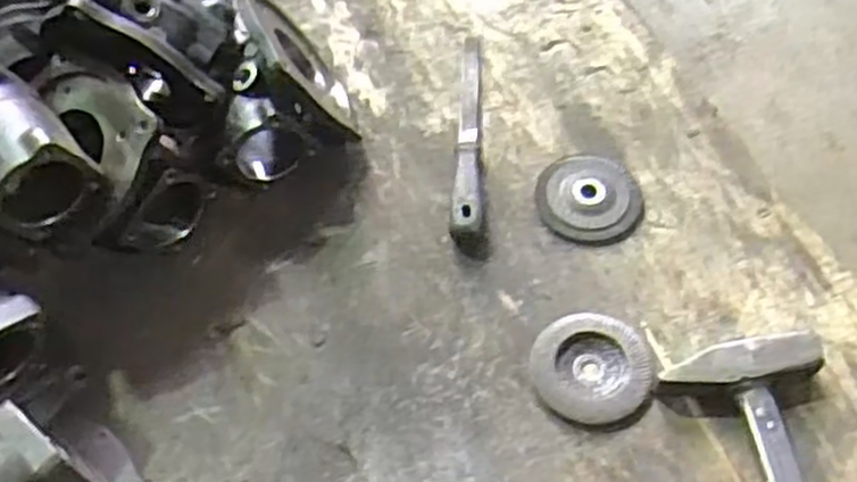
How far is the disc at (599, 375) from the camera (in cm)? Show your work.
Edges: (529, 367), (655, 367)
True size across the line of sight ~ 10.3 cm
Size in the image = 655 - 529 = 126 px
Focal length ~ 870 px
Depth = focal length * true size / size in the image = 870 * 10.3 / 126 = 71.1 cm
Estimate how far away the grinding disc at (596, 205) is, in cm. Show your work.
Edges: (535, 201), (644, 202)
True size across the line of sight ~ 10.1 cm
Size in the image = sqrt((644 - 535)**2 + (202 - 201)**2) = 109 px
Depth = focal length * true size / size in the image = 870 * 10.1 / 109 = 80.6 cm
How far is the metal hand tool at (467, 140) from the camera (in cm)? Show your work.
Edges: (468, 37), (467, 241)
True size across the line of sight ~ 20.1 cm
Size in the image = sqrt((468 - 467)**2 + (241 - 37)**2) = 204 px
Depth = focal length * true size / size in the image = 870 * 20.1 / 204 = 85.7 cm
